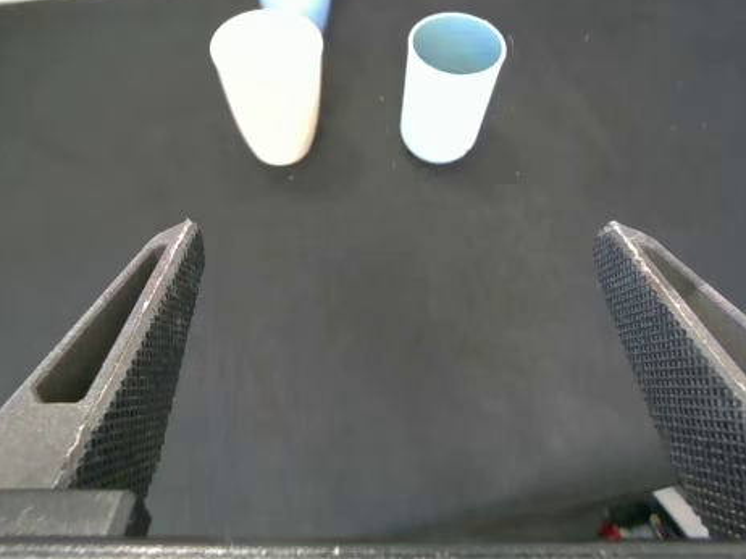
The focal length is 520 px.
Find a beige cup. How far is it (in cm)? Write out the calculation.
Position in the image: (268, 42)
Edge pixels: (266, 10), (266, 162)
Apparent size = 162 − 10 = 152 px
Actual size ≈ 11.5 cm
Depth = focal length × actual size / apparent size = 520 × 11.5 / 152 = 39.3 cm
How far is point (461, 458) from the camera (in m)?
0.328
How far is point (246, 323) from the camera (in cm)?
37.3
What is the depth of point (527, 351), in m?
0.363
